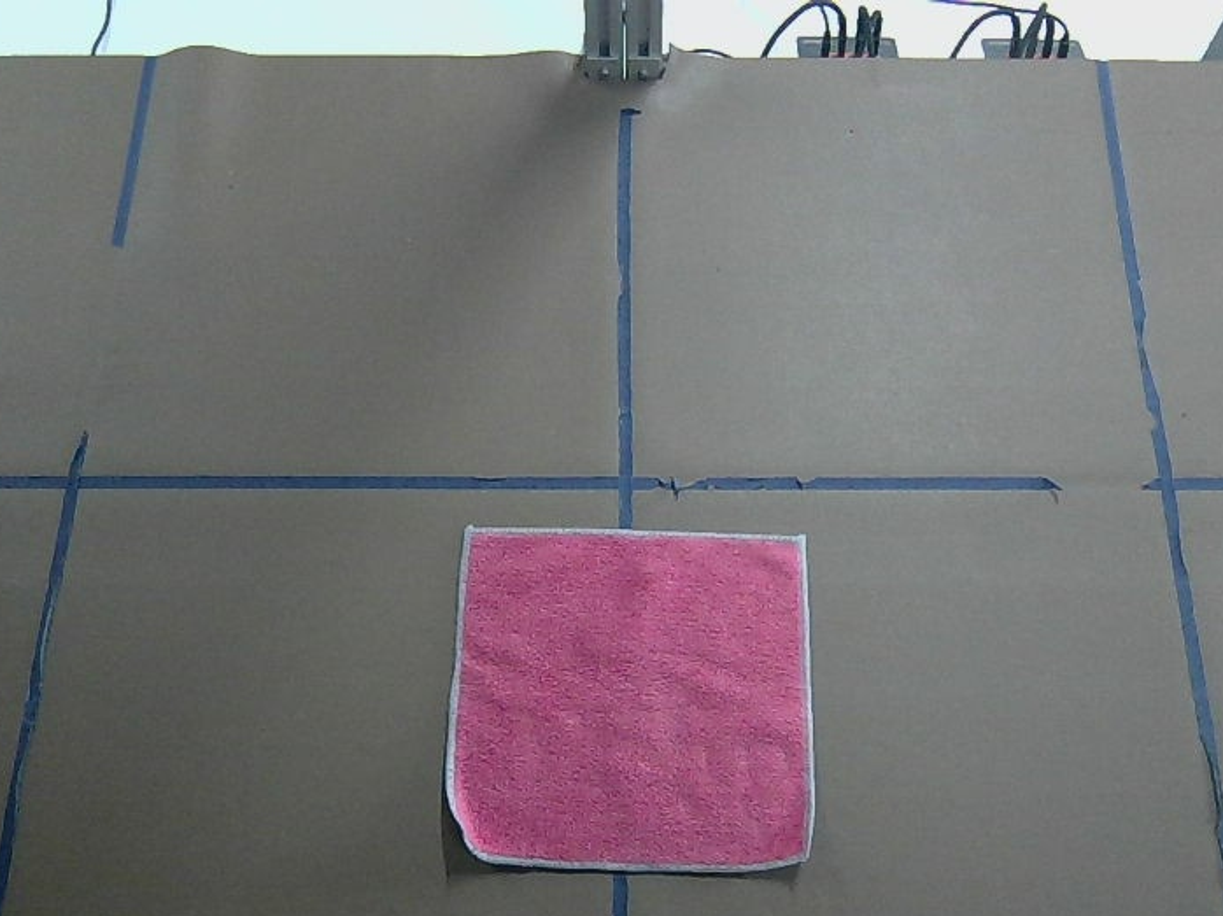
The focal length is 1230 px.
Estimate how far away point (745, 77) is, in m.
1.033
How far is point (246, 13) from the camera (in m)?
1.198
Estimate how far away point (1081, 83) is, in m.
1.033
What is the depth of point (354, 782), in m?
0.817
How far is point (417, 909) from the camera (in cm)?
78.8
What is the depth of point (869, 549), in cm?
88.5
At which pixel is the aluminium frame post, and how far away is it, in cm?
(622, 37), 99.0 cm
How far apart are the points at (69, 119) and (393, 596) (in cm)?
52.3
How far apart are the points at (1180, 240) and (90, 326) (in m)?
0.855
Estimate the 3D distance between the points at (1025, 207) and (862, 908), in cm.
57.9
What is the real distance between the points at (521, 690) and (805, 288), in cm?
39.6
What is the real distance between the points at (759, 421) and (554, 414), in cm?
15.4
